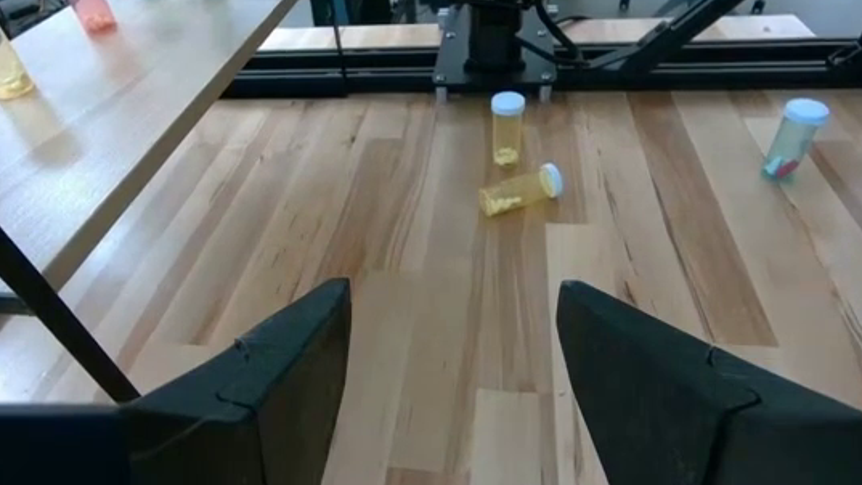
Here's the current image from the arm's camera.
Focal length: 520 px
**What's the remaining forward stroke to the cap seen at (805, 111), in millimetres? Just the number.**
278

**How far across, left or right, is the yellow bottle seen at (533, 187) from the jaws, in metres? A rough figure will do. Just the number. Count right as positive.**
+0.08

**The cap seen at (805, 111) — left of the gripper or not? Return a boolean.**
false

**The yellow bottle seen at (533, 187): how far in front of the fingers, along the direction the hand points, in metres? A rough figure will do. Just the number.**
0.29

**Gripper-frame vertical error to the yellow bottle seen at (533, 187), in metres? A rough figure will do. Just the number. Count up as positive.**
-0.06

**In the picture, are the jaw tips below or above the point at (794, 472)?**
above

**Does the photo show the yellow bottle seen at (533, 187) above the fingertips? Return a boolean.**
true

